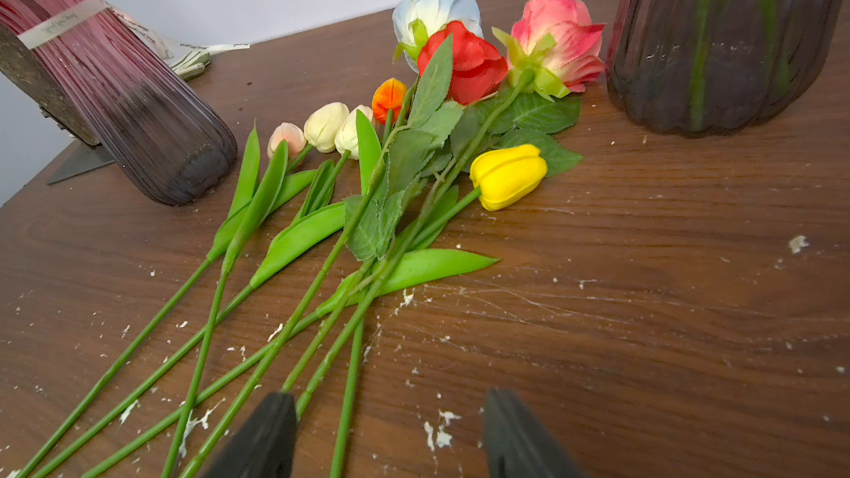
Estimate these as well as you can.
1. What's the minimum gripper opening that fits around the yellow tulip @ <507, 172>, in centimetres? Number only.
4.2
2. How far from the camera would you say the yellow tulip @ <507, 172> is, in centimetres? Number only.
22.2
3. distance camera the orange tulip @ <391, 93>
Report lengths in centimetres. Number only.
31.4
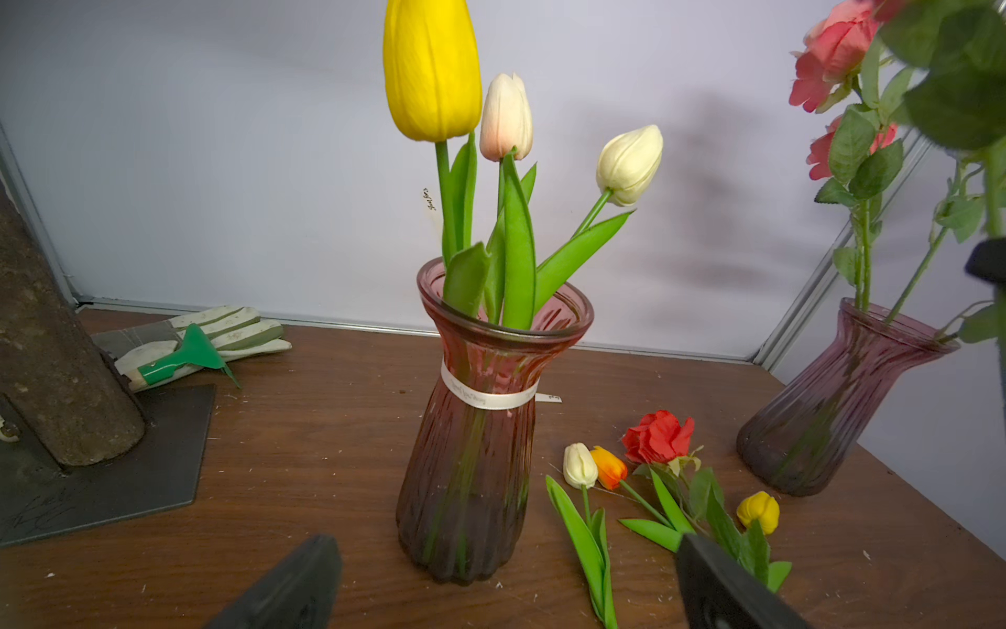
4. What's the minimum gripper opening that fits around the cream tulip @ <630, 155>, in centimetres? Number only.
3.4
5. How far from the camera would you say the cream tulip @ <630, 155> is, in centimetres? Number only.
20.7
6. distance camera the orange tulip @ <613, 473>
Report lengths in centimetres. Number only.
37.6
